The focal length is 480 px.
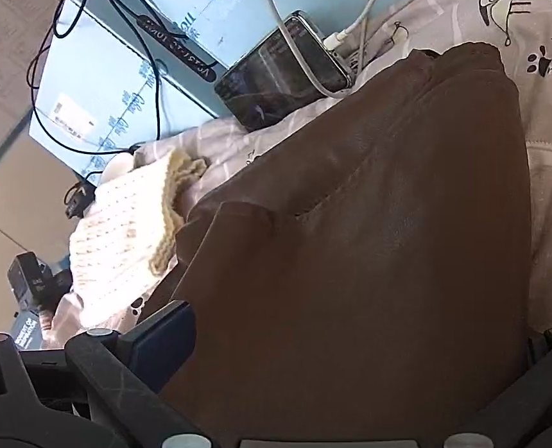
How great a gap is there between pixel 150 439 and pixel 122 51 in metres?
0.517

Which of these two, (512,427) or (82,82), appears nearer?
(512,427)

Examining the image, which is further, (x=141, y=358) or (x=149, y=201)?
(x=149, y=201)

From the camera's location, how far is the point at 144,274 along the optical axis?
47.0cm

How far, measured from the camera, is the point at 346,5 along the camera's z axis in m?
0.370

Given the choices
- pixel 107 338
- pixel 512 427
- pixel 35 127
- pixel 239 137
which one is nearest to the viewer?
pixel 512 427

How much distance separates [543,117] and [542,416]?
14.5 cm

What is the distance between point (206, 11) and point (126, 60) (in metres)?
0.149

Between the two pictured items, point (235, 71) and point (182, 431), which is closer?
point (182, 431)

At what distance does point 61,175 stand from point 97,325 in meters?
1.743

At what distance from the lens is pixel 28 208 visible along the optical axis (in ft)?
6.448

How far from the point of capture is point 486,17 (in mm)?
223

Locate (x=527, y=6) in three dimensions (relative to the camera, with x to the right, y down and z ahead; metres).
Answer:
(0.121, -0.106, 0.193)

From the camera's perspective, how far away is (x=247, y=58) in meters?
0.417

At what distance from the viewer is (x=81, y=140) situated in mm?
754

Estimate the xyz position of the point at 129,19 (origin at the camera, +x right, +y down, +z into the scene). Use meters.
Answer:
(-0.170, -0.226, 0.489)

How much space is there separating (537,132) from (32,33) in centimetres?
258.2

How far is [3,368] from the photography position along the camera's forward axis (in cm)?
7.5

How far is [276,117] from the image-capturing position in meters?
0.447

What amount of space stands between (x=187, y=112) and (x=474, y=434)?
0.537m

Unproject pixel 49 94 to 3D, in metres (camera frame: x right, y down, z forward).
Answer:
(-0.357, -0.193, 0.668)

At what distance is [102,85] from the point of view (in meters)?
0.580

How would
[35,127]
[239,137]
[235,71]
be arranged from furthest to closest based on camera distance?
[35,127]
[239,137]
[235,71]
